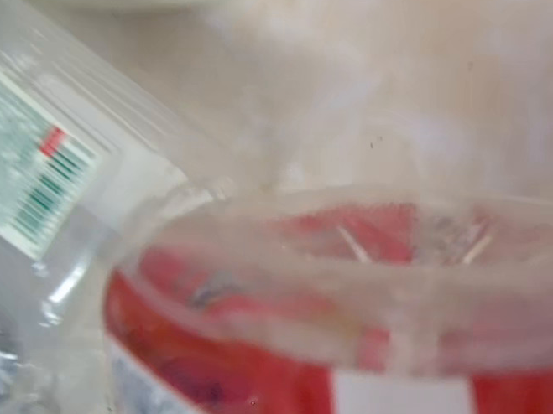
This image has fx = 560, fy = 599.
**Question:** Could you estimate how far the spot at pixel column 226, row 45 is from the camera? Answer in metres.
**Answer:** around 0.195 m

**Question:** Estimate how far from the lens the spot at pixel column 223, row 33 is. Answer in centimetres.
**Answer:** around 19.6 cm

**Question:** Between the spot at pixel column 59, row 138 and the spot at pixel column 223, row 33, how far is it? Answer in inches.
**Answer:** around 3.0 in

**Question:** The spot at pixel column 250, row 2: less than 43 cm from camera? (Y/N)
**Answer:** Y

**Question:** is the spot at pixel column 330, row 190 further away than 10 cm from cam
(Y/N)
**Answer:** Y

